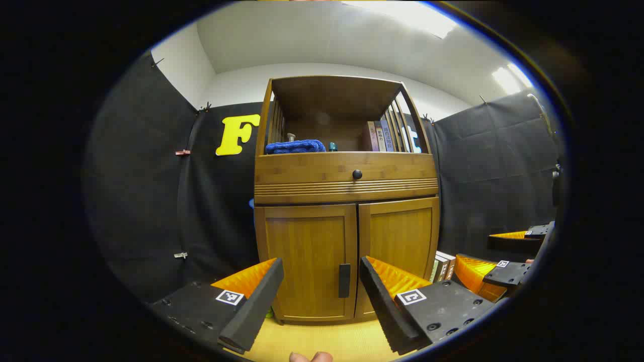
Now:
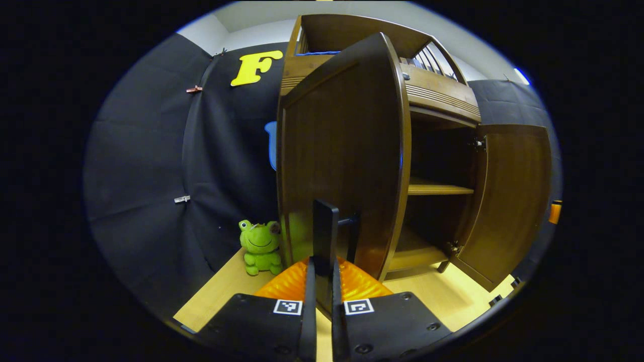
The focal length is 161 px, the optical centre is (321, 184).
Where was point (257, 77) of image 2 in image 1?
[239, 148]
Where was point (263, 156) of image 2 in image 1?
[248, 227]
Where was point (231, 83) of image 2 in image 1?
[216, 152]
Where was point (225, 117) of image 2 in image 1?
[213, 187]
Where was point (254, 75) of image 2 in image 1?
[236, 145]
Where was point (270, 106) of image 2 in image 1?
[251, 181]
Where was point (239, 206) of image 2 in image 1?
[231, 266]
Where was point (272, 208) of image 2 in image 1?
hidden
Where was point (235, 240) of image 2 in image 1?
hidden
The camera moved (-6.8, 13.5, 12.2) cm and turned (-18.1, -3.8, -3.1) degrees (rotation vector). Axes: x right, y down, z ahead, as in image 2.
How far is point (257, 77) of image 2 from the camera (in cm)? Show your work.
In image 1: (239, 148)
Lens distortion: too large to triangulate
Depth by eye ≈ 61.7 cm
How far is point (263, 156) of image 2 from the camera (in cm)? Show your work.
In image 1: (248, 227)
Lens distortion: too large to triangulate
Depth by eye ≈ 72.2 cm
